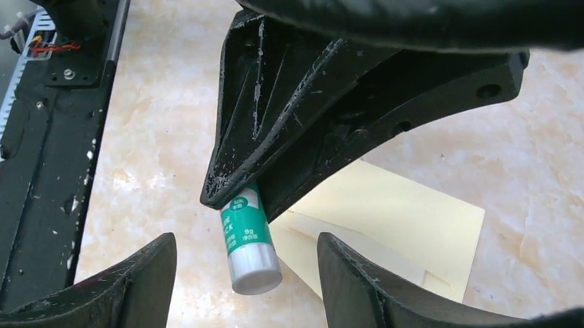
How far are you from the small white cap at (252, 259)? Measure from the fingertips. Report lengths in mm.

23

